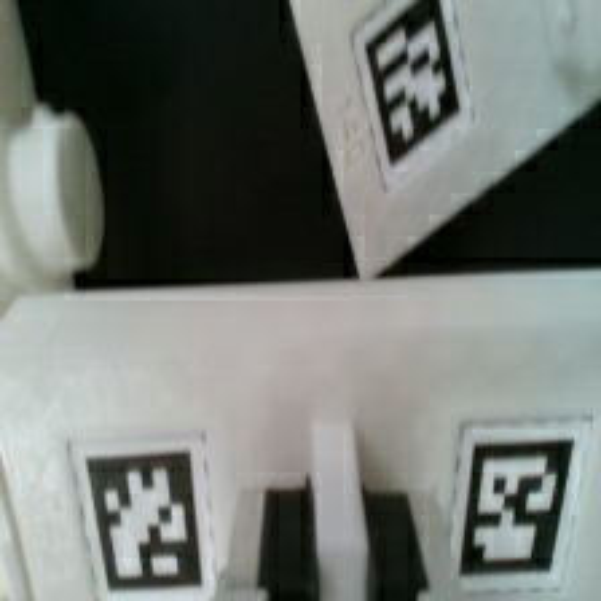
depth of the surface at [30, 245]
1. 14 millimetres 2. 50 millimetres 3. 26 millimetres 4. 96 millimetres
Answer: 4
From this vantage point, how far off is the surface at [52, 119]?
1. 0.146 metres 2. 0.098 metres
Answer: 2
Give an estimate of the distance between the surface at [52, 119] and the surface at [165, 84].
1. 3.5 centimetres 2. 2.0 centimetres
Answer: 1
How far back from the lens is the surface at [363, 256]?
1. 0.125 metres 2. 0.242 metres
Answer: 1
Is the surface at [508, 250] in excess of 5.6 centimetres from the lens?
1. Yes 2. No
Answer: 1
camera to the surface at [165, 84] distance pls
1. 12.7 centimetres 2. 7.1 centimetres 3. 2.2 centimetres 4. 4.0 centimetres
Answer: 1
